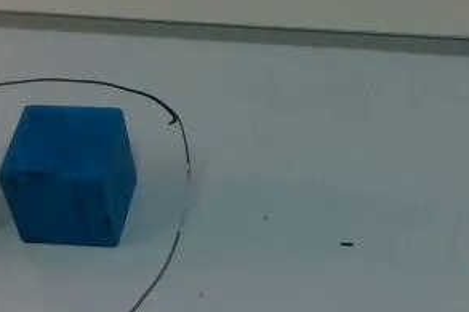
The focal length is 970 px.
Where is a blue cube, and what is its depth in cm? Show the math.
Location: (69, 167)
Endpoints: (65, 243), (70, 107)
Size in the image = sqrt((70 - 65)**2 + (243 - 107)**2) = 136 px
Real size ~ 6.8 cm
Depth = focal length * real size / size in the image = 970 * 6.8 / 136 = 48.5 cm
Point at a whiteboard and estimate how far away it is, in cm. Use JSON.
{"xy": [316, 309], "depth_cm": 46.2}
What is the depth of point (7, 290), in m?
0.476
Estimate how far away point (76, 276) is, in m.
0.481
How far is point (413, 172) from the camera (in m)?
0.521
